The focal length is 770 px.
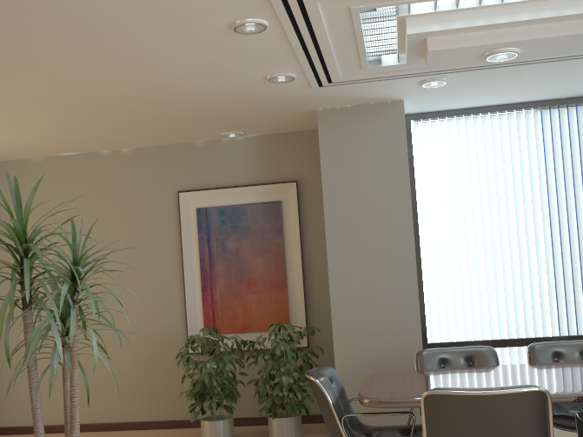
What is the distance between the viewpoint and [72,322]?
10.4 ft

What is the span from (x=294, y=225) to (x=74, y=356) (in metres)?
4.75

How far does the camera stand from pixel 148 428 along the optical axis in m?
8.05

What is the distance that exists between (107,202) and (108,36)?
3.80 meters

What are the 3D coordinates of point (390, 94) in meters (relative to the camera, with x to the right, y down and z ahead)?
(0.86, -1.08, 6.77)

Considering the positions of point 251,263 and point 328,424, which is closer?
point 328,424

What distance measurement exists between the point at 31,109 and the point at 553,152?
4.87 metres

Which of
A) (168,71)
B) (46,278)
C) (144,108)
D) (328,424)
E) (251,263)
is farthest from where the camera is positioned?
(251,263)

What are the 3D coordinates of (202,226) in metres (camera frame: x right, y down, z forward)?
(-0.95, 0.08, 8.11)

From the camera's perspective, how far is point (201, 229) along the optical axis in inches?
319

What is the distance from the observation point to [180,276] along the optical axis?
8.15 m

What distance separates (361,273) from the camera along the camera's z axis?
6.95m

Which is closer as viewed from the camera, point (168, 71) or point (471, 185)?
point (168, 71)

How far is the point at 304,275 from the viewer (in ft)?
26.1

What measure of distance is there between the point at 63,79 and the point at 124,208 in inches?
113

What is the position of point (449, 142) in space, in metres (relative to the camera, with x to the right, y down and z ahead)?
(1.56, -0.75, 7.67)

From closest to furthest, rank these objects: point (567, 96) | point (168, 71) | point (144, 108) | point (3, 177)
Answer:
1. point (168, 71)
2. point (144, 108)
3. point (567, 96)
4. point (3, 177)

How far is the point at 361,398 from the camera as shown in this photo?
4.55 metres

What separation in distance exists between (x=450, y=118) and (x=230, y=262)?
267 centimetres

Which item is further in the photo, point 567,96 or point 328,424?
point 567,96

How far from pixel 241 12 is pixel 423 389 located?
98.3 inches

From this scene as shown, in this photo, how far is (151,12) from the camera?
4.40 m

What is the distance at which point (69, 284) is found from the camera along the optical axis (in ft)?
10.6
